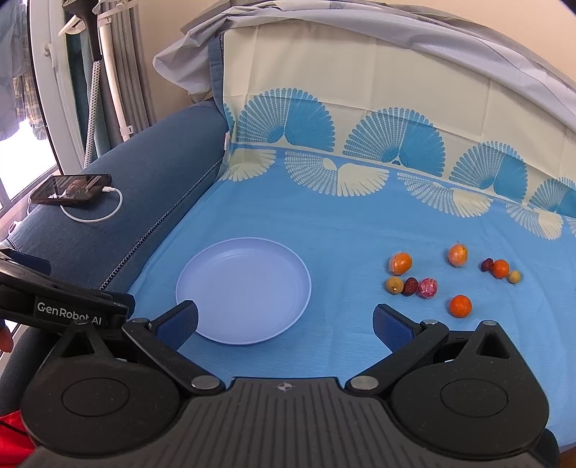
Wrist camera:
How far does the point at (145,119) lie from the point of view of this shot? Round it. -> 0.92 m
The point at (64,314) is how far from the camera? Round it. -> 0.10 m
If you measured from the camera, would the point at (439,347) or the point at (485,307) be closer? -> the point at (439,347)
